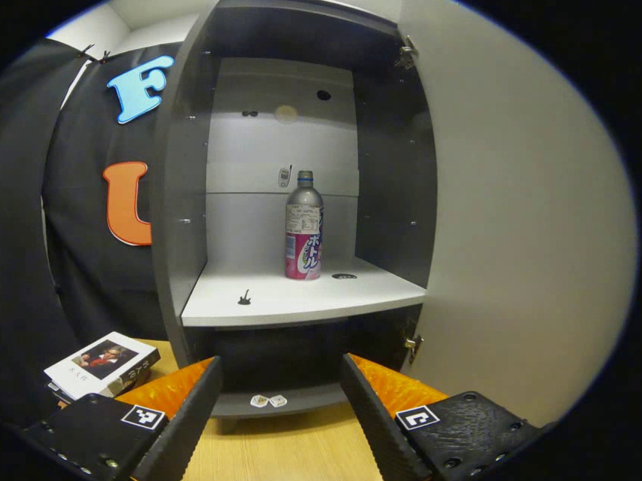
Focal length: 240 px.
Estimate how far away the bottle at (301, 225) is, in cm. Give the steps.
Real size ≈ 6.0 cm
Edges: (285, 225), (322, 225)
Apparent size = 322 - 285 = 37 px
Distance = focal length · real size / apparent size = 240 · 6.0 / 37 = 38.9 cm
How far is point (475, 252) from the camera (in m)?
0.228
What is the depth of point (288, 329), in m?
0.555
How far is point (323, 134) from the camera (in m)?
0.483
